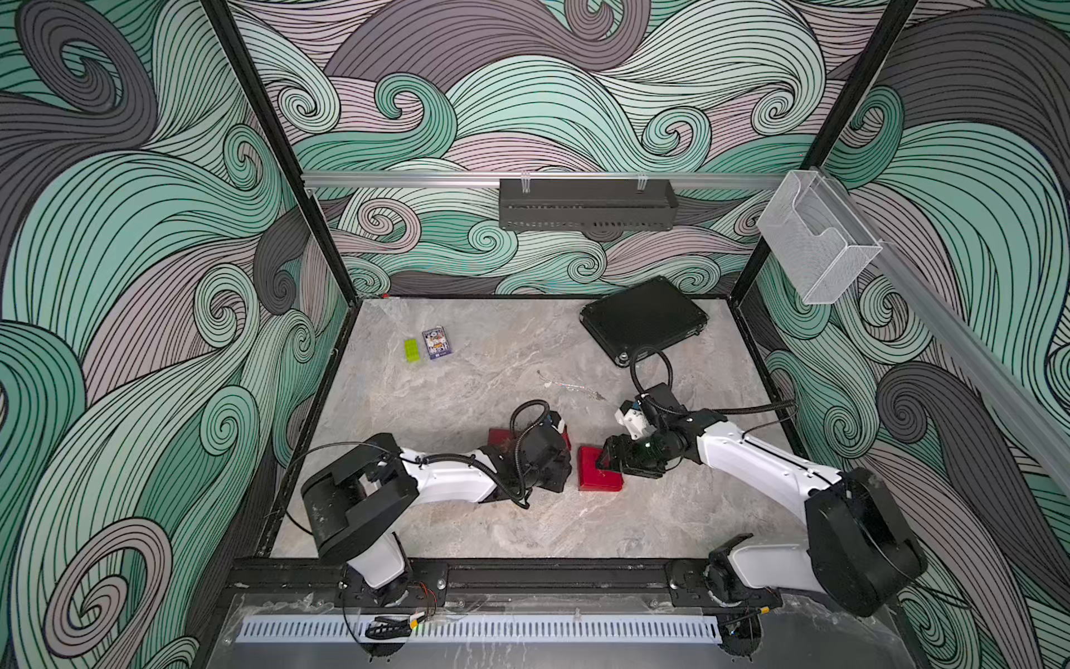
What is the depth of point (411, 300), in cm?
124.3
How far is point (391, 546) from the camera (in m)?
0.581
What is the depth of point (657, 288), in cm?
118.6
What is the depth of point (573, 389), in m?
1.027
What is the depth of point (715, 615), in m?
0.721
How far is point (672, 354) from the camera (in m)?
1.103
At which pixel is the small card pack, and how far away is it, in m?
(437, 342), 1.104 m
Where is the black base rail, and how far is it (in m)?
(679, 583), 0.733 m
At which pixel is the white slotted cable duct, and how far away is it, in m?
(578, 629), 0.709 m
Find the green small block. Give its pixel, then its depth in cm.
(412, 352), 108.7 cm
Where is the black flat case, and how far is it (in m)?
(632, 334), 1.084 m
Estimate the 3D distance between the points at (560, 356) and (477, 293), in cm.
35.2
